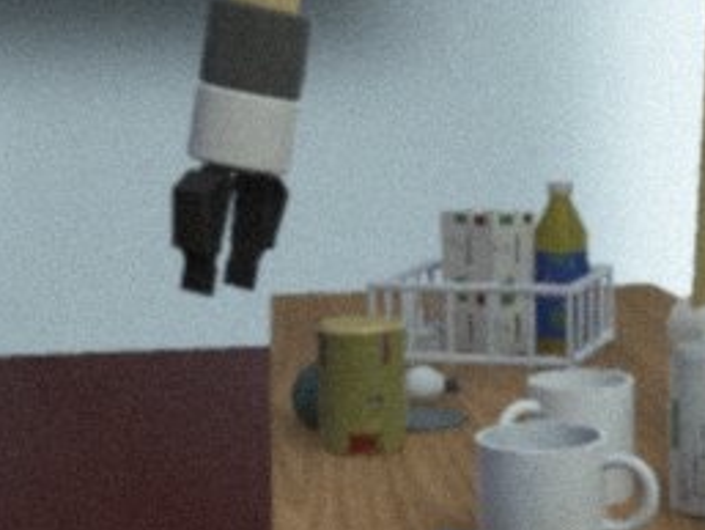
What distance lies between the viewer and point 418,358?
166.6 cm

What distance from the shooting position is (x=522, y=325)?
5.678 ft

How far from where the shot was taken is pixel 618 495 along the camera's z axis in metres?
1.08

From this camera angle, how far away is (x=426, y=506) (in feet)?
3.62

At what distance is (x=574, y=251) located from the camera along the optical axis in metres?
1.71

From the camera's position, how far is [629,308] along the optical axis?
204.6cm

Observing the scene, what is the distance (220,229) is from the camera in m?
1.09
